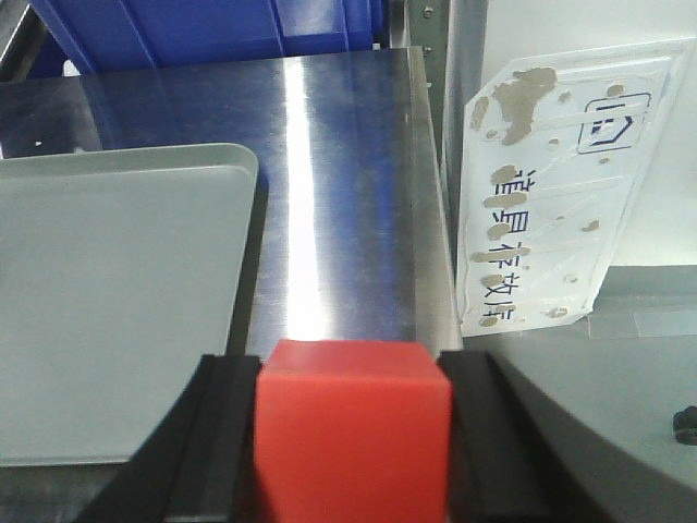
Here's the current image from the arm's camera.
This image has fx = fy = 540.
**How far does the spot at <317, 134> lie from the point of view of this shot? (Unit: cm)**
45.0

**How far are the spot at <317, 134> and the spot at <569, 400> from each other? (Unit: cm)**
88.8

**Nearer to camera: the spot at <644, 291>, or the spot at <550, 230>?**
spot at <550, 230>

**closest to cam between the spot at <245, 410> and the spot at <23, 57>?**
spot at <245, 410>

**does the spot at <133, 444> exceed 60 cm in distance from the camera
(Y/N)**
N

**What's the distance from my viewpoint to the spot at <569, 400>? (Unit: cm)**
108.7

